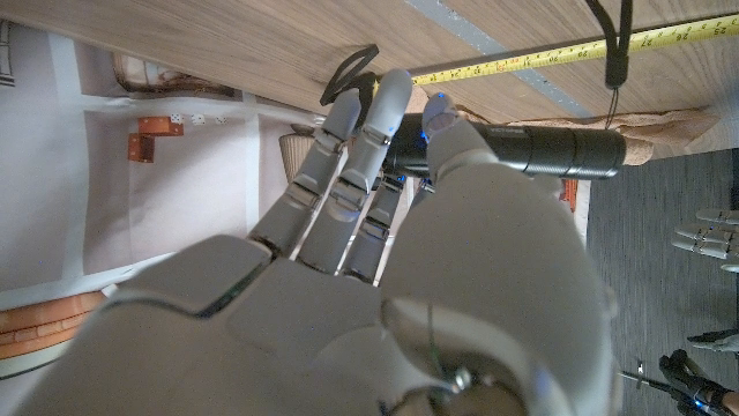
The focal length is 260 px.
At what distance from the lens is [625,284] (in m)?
1.521

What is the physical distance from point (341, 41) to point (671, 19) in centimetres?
30.7

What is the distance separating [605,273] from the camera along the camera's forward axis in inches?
62.70

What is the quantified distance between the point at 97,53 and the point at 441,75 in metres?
0.414

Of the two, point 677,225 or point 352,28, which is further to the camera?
point 677,225

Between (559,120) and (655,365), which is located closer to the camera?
(559,120)

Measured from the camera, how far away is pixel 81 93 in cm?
30.6

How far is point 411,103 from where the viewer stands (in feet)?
1.236

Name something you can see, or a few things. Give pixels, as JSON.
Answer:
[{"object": "cylinder", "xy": [543, 151]}]

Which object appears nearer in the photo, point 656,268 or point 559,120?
point 559,120

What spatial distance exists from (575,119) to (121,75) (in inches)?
26.34

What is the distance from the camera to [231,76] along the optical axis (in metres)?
0.345

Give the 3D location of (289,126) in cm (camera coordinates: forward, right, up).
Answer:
(41.2, -13.6, 13.4)

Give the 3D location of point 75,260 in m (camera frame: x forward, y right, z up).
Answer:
(0.291, -0.338, -0.046)

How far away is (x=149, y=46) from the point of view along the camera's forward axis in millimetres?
294

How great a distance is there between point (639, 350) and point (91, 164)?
2.297 metres

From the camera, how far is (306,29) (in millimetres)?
259

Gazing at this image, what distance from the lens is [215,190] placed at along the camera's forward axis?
0.367m
